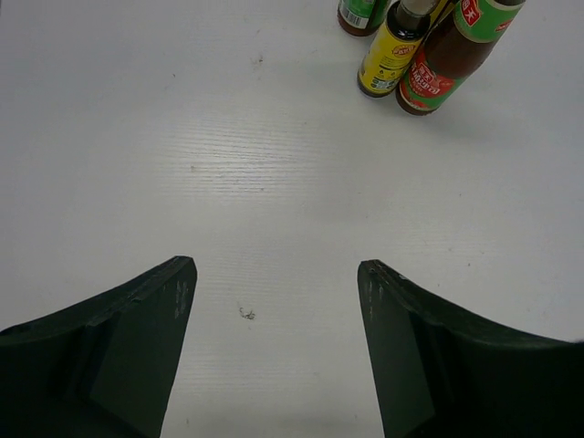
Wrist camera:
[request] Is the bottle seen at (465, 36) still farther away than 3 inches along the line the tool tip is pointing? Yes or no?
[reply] Yes
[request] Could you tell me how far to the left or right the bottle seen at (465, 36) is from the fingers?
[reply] Right 5 inches
